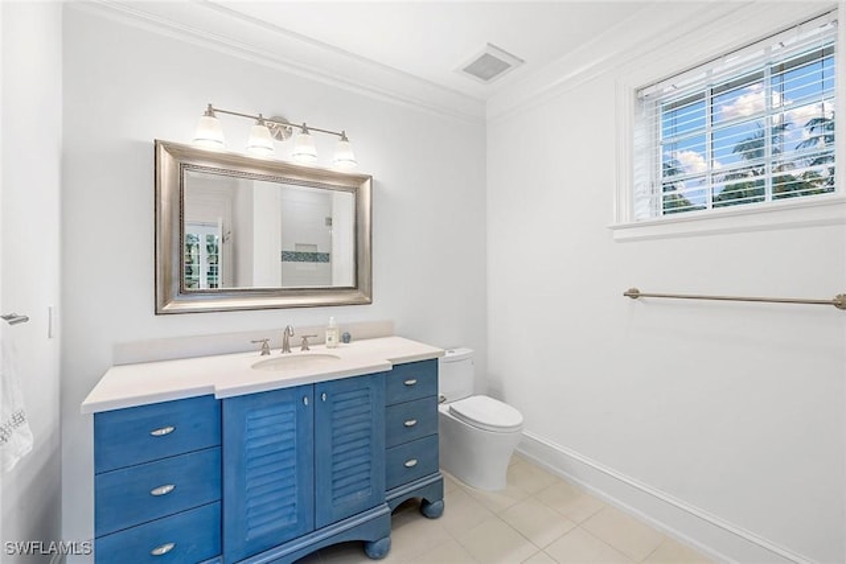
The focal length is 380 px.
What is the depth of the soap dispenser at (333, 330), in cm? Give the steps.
Endpoints: (332, 317), (332, 347)
True size ~ 17.1 cm
Apparent size = 347 - 317 = 30 px
Depth = focal length * true size / apparent size = 380 * 17.1 / 30 = 216.6 cm
